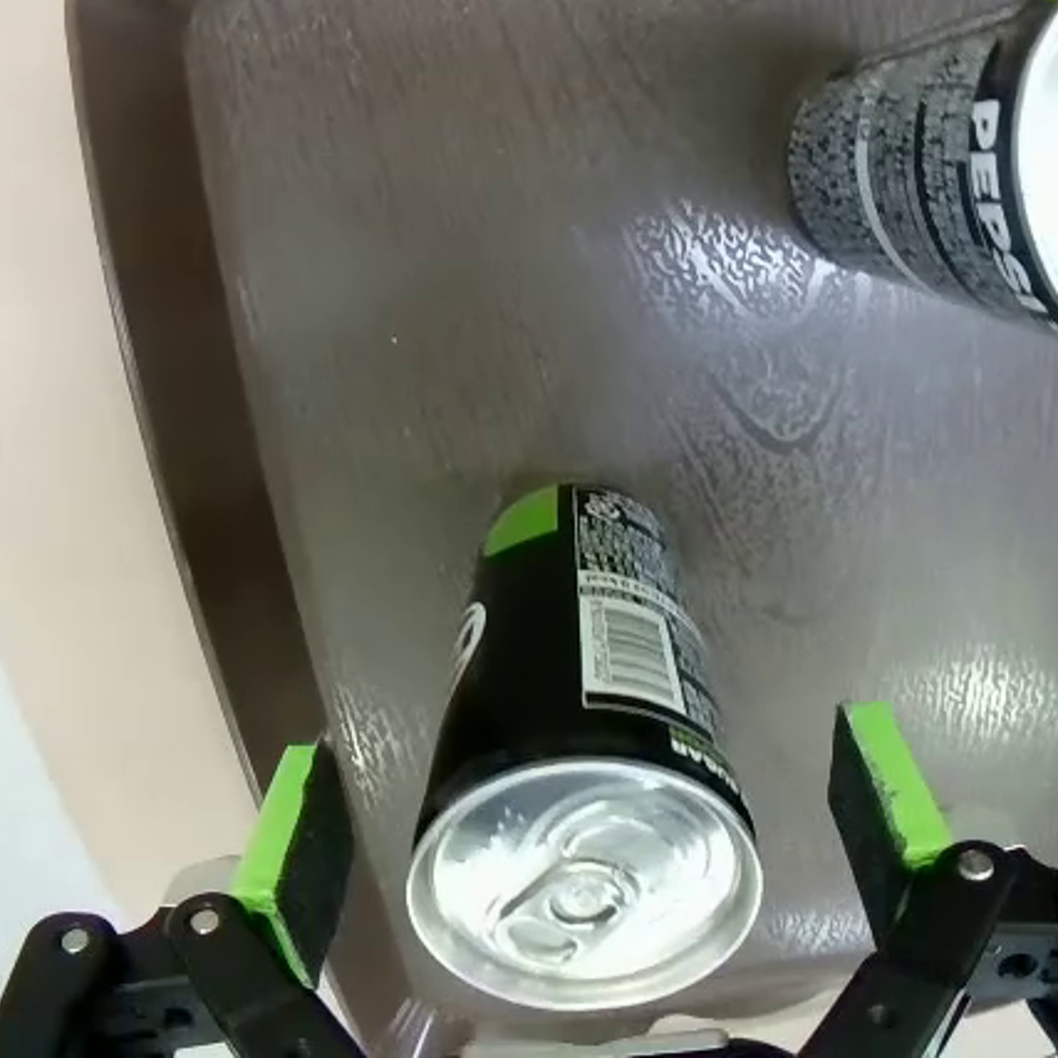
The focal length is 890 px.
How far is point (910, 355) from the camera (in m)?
0.210
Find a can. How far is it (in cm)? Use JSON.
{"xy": [583, 878], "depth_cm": 12.2}
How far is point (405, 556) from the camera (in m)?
0.232
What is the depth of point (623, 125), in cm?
19.2
